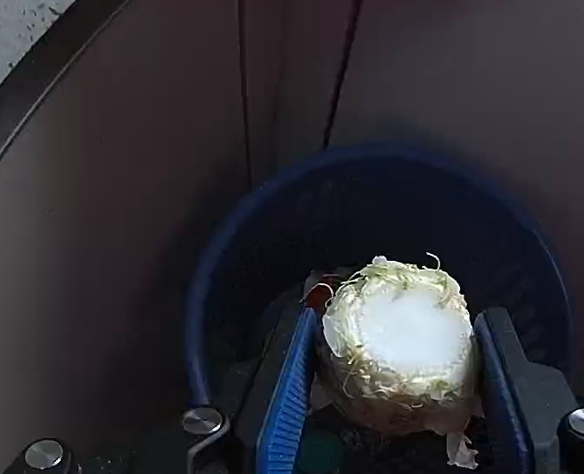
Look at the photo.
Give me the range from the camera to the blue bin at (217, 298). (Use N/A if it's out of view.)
0.336 m
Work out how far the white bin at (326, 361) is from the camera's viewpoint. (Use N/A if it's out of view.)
N/A
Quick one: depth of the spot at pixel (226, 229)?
0.323 m
